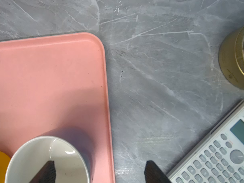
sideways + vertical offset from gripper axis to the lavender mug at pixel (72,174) Correction is 4.3 cm to the left and 11.2 cm down.
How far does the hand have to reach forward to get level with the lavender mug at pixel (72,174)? Still 6.9 cm.
